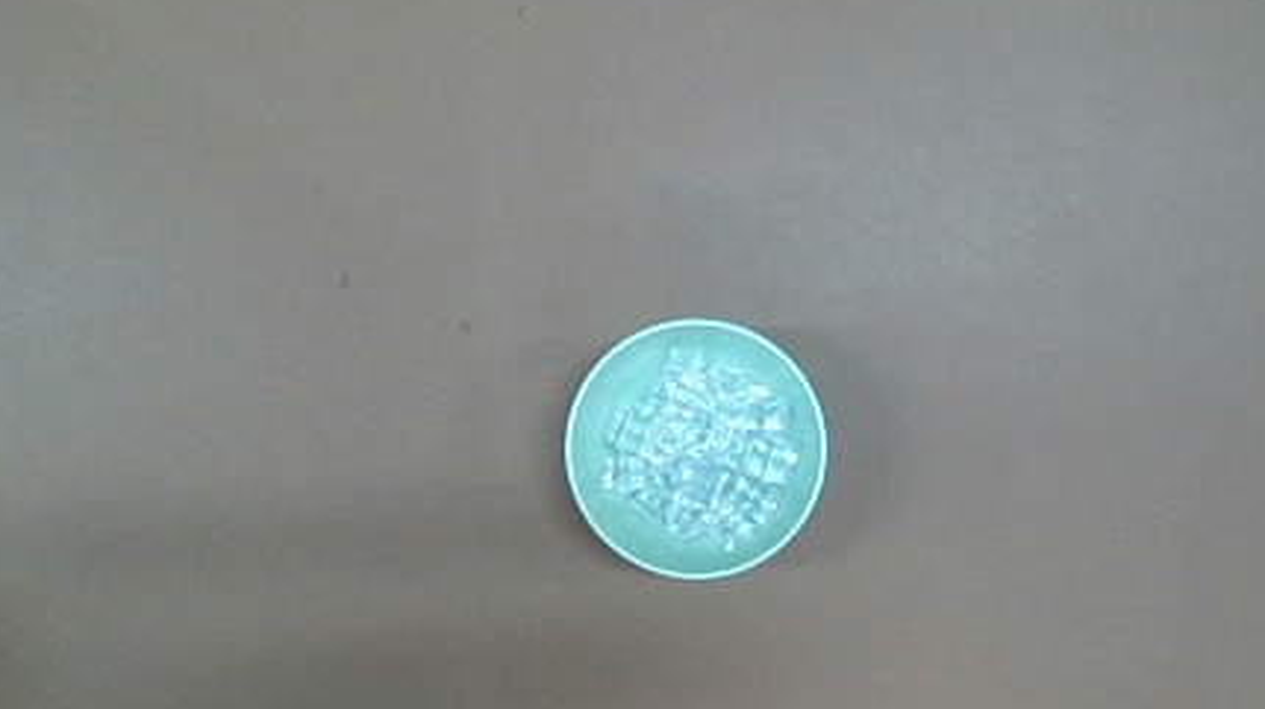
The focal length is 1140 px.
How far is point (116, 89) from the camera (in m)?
0.61
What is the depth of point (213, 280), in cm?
62.7
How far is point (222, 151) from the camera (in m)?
0.62
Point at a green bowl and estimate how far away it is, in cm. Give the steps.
Position in the image: (628, 372)
Edges: (566, 448), (825, 448)
Apparent size = 825 - 566 = 259 px
Real size ≈ 13.5 cm
Distance from the camera = focal length × real size / apparent size = 1140 × 13.5 / 259 = 59.4 cm
